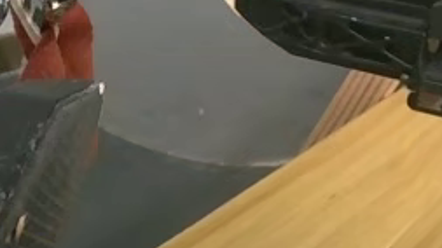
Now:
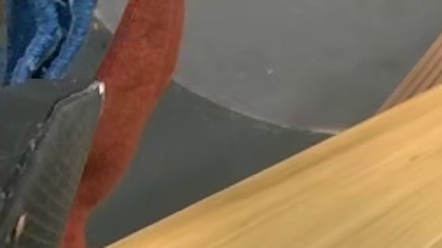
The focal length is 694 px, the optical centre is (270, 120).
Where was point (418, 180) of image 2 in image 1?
[339, 217]
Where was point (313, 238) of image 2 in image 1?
out of view
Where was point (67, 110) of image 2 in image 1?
on the gripper
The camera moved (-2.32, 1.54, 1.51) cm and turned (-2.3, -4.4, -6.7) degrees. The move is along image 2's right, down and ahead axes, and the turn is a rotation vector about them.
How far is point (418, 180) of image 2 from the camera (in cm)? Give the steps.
Match in image 1: (339, 217)
Lens distortion: small
With the camera's turn undone = (339, 217) rotated by (2.3, 4.4, 6.7) degrees = (382, 200)
Shift in x = 382 - 418 = -36 px
Pixels from centre = 382 - 270 = 112 px
Depth = (focal length * move right - pixels from centre * move ahead) / shift = (694 * (-2.32) - 112 * 1.51) / (-36) = (-1610.08 - 169.12) / (-36) = -1779.2 / (-36) = 49.4 cm
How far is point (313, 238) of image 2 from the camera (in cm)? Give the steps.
Match in image 1: out of view, so can't triangulate
Depth ~ 44.1 cm
